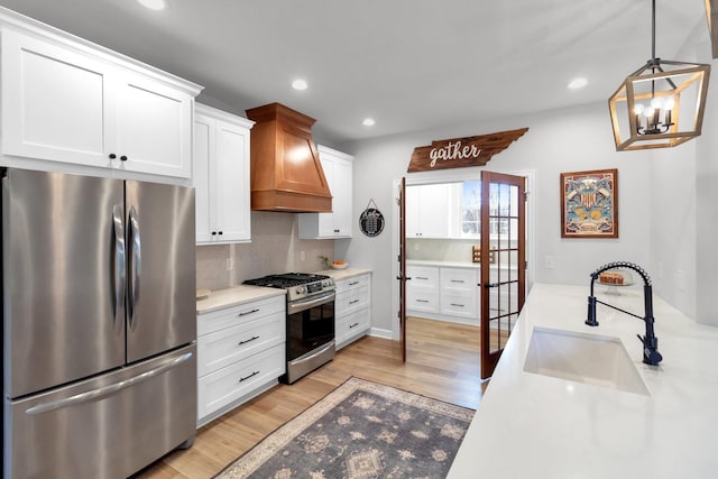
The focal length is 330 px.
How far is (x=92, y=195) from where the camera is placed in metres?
1.73

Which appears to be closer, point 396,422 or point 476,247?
point 396,422

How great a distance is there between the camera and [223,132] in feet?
9.48

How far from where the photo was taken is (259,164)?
3.27 m

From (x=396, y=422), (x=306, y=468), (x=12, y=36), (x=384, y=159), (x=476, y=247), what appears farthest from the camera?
(x=476, y=247)

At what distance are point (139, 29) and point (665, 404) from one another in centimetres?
313

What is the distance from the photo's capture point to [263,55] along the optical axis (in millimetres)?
2400

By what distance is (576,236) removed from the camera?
336cm

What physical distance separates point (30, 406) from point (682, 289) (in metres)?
3.69

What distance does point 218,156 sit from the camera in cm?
284

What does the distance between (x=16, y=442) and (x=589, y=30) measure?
3789 mm

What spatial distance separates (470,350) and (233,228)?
308cm

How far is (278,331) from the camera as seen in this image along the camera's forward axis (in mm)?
3059

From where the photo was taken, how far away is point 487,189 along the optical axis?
10.2 feet

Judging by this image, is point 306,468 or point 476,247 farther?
point 476,247

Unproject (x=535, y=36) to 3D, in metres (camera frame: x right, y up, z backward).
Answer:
(1.15, 1.33, -2.17)

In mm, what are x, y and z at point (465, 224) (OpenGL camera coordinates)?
(1838, 253, -5762)

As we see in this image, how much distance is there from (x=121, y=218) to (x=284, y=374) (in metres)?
2.02

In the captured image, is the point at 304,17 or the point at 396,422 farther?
the point at 396,422

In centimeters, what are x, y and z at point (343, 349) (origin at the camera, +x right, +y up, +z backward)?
(-19, -136, -412)

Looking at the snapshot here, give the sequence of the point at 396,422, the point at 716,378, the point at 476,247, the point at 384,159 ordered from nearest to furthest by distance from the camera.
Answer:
the point at 716,378 < the point at 396,422 < the point at 384,159 < the point at 476,247

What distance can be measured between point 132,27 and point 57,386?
2074 millimetres

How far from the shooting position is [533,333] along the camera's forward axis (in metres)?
1.84
